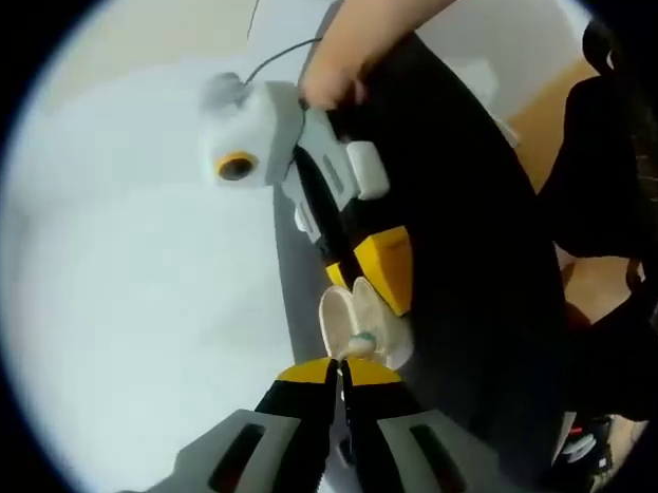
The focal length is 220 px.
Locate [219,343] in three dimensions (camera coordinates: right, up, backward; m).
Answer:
(-0.344, -0.295, -0.585)

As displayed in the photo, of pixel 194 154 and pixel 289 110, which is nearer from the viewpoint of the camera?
pixel 289 110

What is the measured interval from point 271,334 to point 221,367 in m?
0.206

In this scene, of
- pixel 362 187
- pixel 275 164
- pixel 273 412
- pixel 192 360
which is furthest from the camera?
pixel 192 360

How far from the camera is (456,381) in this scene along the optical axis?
0.101m

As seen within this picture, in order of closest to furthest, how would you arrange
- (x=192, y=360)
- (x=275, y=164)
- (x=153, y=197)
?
(x=275, y=164)
(x=192, y=360)
(x=153, y=197)

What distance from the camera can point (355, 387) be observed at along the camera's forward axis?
7.7 cm

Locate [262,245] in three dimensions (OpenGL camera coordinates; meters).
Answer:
(-0.227, 0.005, -0.741)

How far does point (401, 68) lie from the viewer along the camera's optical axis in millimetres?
133

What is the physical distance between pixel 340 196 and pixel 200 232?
0.703 metres

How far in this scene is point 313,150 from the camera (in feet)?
0.429

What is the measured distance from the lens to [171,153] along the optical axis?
578mm

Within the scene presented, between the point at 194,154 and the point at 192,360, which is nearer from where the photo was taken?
the point at 192,360

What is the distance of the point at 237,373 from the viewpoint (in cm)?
57.3

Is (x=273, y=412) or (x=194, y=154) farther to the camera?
(x=194, y=154)

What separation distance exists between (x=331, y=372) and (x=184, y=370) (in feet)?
2.284

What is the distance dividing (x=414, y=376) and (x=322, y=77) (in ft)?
0.795

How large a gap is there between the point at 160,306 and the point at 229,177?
668mm

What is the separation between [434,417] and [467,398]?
0.245ft

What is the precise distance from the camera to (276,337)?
25.93 inches

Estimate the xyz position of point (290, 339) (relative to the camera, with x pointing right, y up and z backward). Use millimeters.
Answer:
(-117, -279, -629)

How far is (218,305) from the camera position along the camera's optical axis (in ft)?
2.045

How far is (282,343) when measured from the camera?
658 mm
